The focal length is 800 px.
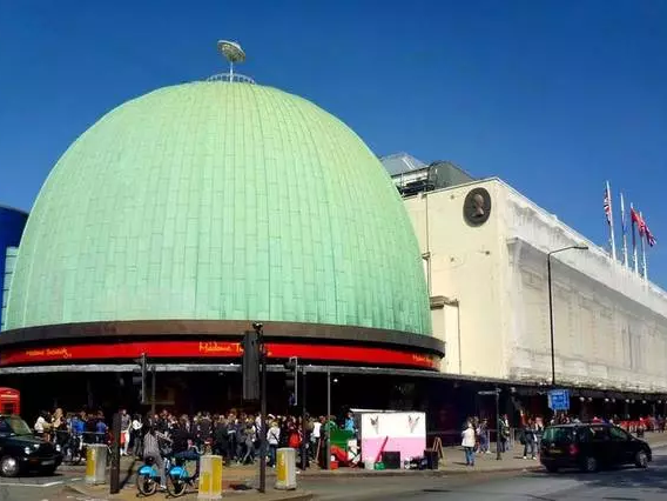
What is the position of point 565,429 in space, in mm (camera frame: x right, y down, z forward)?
(7848, 6060, 27178)

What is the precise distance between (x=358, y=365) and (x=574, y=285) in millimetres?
31201

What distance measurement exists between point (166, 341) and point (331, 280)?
26.3 feet

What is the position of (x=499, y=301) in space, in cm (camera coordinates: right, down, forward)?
(1036, 319, 5011)

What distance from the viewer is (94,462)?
67.8 feet

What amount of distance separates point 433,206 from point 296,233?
20.1 metres

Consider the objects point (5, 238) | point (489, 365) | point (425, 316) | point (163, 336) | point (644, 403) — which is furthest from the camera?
point (644, 403)

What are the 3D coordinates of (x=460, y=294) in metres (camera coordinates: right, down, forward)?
(8.28, 2.86, 52.22)

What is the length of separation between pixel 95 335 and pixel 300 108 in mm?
16711

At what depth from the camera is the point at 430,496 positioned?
18078 mm

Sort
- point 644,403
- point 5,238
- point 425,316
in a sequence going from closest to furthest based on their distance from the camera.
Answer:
point 425,316 → point 5,238 → point 644,403

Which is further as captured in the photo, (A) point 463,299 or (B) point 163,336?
(A) point 463,299

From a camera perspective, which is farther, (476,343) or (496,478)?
(476,343)

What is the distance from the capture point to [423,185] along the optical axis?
206 ft

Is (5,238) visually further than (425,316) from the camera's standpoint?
Yes

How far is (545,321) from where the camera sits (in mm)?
55270

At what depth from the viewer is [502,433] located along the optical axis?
1489 inches

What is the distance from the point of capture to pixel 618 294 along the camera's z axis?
72.2m

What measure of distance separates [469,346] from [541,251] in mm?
9469

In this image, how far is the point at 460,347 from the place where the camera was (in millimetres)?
51629

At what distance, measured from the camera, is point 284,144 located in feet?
130

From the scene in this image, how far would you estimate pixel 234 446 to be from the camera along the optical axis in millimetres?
29152

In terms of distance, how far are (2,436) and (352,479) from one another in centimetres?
1032
